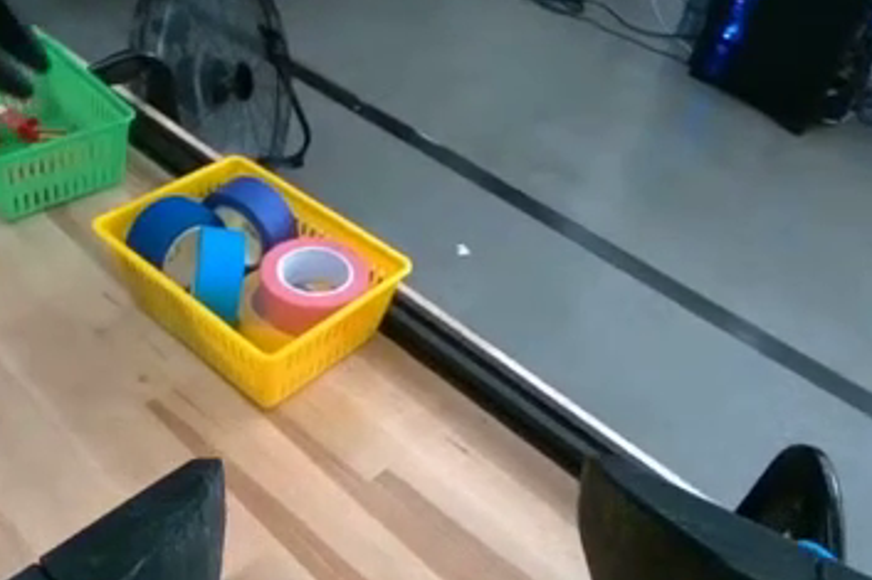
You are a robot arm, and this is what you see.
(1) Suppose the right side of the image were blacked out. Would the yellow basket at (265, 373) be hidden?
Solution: no
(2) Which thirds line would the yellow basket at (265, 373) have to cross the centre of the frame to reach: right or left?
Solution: right
